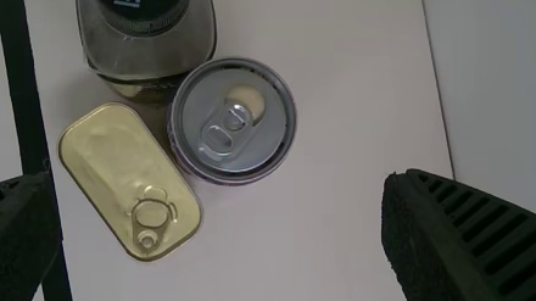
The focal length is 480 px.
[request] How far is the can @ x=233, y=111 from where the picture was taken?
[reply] Its depth is about 20.6 centimetres.
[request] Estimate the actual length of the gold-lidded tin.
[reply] Best guess, 9.9 centimetres.
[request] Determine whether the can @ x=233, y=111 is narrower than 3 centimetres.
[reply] Nope
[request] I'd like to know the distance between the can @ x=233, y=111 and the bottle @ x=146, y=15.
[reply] approx 5.2 centimetres
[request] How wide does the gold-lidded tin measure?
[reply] It's about 5.4 centimetres across.
